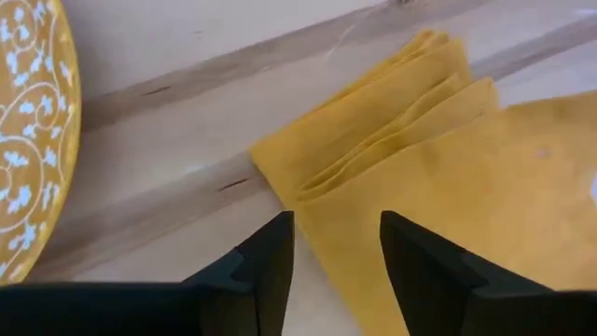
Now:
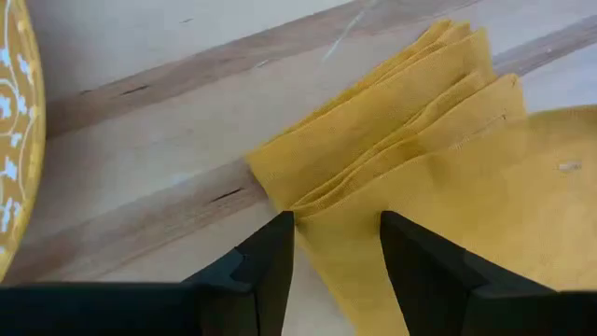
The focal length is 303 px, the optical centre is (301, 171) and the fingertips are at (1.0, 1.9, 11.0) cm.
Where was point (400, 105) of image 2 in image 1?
[387, 104]
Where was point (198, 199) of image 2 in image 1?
[208, 187]
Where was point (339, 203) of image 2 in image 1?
[333, 191]
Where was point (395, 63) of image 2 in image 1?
[383, 68]
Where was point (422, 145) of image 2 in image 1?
[407, 139]
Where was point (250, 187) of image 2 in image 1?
[254, 176]
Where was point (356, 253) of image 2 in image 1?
[353, 238]
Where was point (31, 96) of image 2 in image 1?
[70, 95]
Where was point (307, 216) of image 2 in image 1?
[307, 201]
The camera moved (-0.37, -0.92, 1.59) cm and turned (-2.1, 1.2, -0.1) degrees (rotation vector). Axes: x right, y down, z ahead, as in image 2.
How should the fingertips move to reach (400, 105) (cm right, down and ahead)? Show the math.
Match in image 1: (387, 104)
Lens distortion: small
Without the rotation = (387, 104) rotated by (2.1, -1.2, 0.1) degrees = (381, 93)
Parallax in x = 381 - 400 = -19 px
Pixels from centre = 381 - 301 = 80 px
Depth = (focal length * move right - pixels from centre * move ahead) / parallax = (303 * (-0.37) - 80 * 1.59) / (-19) = (-112.11 - 127.2) / (-19) = -239.31 / (-19) = 12.6 cm
Right of the camera = (x - centre x) * depth / focal length = (400 - 301) * 12.6 / 303 = 4.1 cm
Down from the camera = (y - centre y) * depth / focal length = (105 - 171) * 12.6 / 303 = -2.7 cm
From the fingertips = (right, down, depth) - fingertips = (4.1, -2.7, 12.6) - (1.0, 1.9, 11.0) = (3.1, -4.6, 1.6) cm
Would closing now pinch that exact spot? no
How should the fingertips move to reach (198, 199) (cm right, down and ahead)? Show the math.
Match in image 1: (208, 187)
Lens distortion: small
Without the rotation = (208, 187) rotated by (2.1, -1.2, 0.1) degrees = (201, 176)
Parallax in y = 176 - 199 = -23 px
Pixels from centre = 176 - 171 = 5 px
Depth = (focal length * move down - pixels from centre * move ahead) / parallax = (303 * (-0.92) - 5 * 1.59) / (-23) = (-278.76 - 7.95) / (-23) = -286.71 / (-23) = 12.5 cm
Right of the camera = (x - centre x) * depth / focal length = (198 - 301) * 12.5 / 303 = -4.2 cm
Down from the camera = (y - centre y) * depth / focal length = (199 - 171) * 12.5 / 303 = 1.2 cm
From the fingertips = (right, down, depth) - fingertips = (-4.2, 1.2, 12.5) - (1.0, 1.9, 11.0) = (-5.2, -0.7, 1.5) cm
Would closing now pinch that exact spot? no
